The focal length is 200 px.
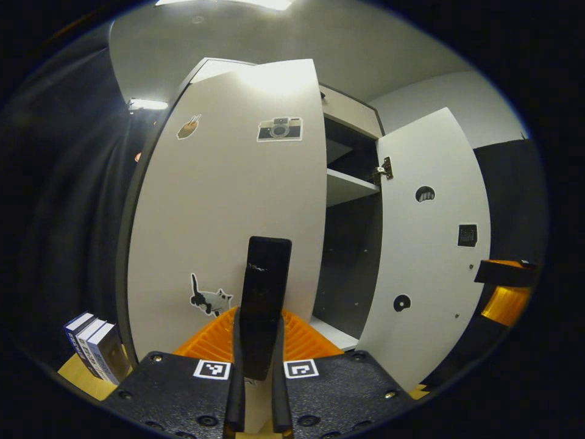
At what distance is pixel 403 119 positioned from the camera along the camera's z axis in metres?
1.29

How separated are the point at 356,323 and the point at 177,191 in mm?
524

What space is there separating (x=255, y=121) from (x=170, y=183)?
12.8 cm

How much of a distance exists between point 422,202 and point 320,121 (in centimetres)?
28.3

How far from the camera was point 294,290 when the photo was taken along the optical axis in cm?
15.1

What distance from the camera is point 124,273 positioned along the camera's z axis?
0.15 meters

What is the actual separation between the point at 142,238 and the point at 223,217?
0.11 m

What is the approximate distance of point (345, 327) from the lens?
0.46m

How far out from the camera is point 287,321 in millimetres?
116

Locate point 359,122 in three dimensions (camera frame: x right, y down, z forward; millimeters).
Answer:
(163, -247, 377)

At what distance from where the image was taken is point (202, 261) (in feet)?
0.53

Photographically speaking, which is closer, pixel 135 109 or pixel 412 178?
pixel 412 178

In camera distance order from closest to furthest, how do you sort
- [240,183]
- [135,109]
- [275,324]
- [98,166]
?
[275,324] < [240,183] < [98,166] < [135,109]

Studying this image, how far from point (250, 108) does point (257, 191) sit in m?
0.13

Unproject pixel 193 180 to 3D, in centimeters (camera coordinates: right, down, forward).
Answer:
(-10.3, -4.7, 18.2)

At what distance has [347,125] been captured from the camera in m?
0.38

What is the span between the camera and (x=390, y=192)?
409 mm

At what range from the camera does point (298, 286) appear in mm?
152

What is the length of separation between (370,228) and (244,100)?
42.7cm

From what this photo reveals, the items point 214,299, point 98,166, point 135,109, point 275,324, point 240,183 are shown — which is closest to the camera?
point 275,324

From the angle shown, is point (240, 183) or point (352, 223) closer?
point (240, 183)

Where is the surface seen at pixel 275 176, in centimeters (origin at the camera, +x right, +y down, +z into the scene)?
(-1.5, -4.6, 17.8)

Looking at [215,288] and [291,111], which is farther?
[291,111]
